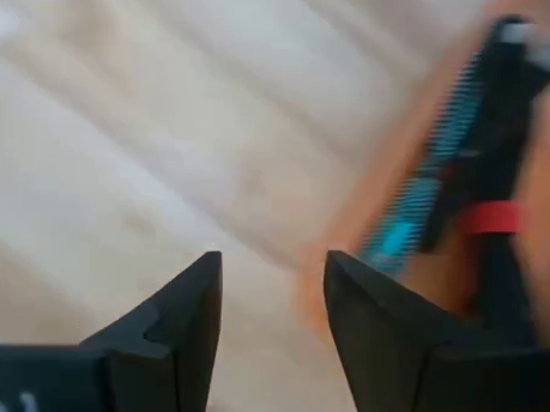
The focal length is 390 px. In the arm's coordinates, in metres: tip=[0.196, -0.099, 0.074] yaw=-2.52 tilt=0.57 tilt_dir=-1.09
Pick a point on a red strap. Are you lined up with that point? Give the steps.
Red strap: pixel (491, 217)
Where the gripper would land: (242, 274)
Gap right in the picture ~ 0.112 m
Gap up in the picture ~ 0.026 m
Picture right, in the arm's axes = (cos(yaw), sin(yaw)) = (cos(-2.52), sin(-2.52)) = (-0.813, -0.582)
Picture up, in the arm's axes = (-sin(yaw), cos(yaw)) = (0.582, -0.813)
Move = gap right * picture right + gap up * picture up = 0.112 * (-0.813, -0.582) + 0.026 * (0.582, -0.813) = (-0.076, -0.086) m
Goal = tip + move = (0.196, -0.099) + (-0.076, -0.086) = (0.120, -0.185) m
Length of the move = sqrt((-0.076)**2 + (-0.086)**2) = 0.115 m
Lined up (within 0.02 m)? 0.115 >= 0.02, so no
